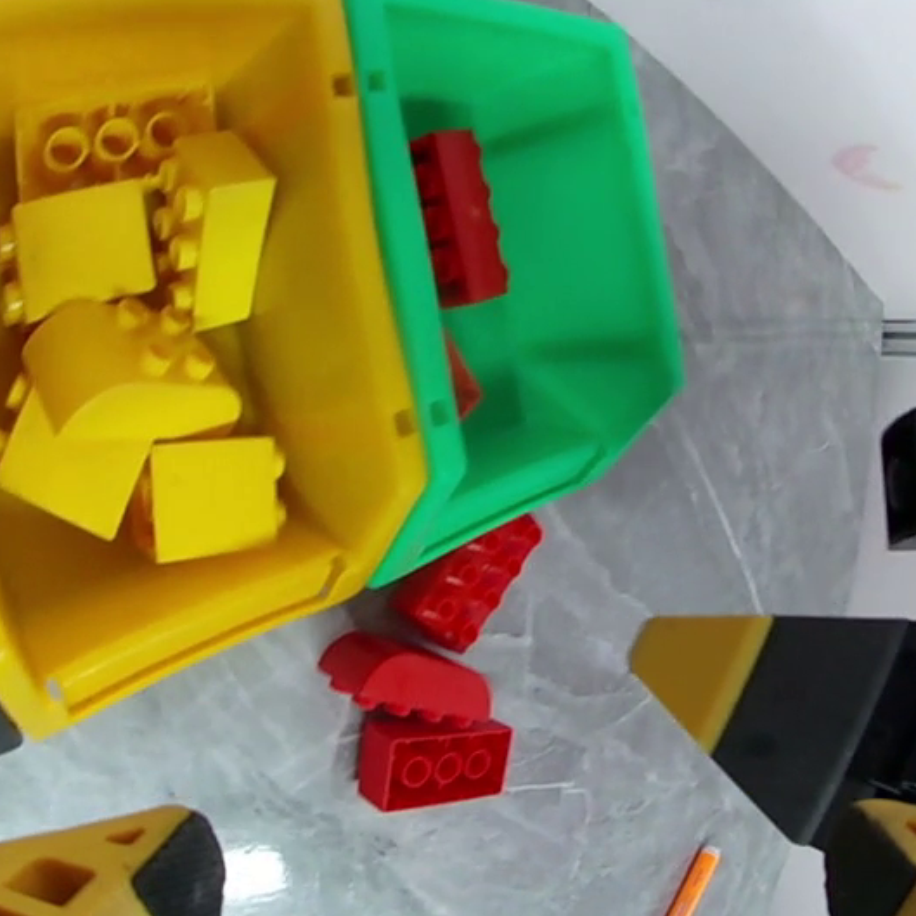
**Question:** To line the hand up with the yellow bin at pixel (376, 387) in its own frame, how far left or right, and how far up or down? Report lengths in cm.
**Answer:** Shift 3.9 centimetres to the left and 2.8 centimetres up.

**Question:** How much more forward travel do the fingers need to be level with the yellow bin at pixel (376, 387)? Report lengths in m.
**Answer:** Around 0.110 metres to go.

